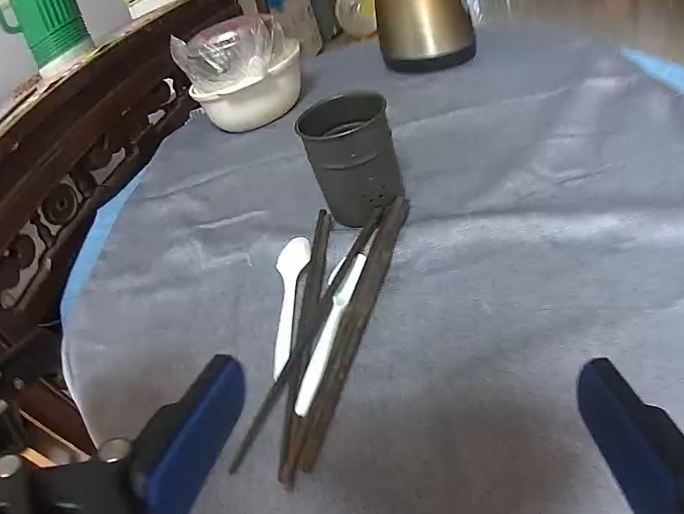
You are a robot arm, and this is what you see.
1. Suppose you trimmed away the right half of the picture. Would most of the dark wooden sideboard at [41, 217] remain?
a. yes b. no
a. yes
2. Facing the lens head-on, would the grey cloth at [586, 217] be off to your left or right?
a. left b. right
a. left
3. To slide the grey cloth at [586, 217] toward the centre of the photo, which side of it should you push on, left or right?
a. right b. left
a. right
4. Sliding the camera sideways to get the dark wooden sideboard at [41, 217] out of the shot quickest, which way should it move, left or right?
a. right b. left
a. right
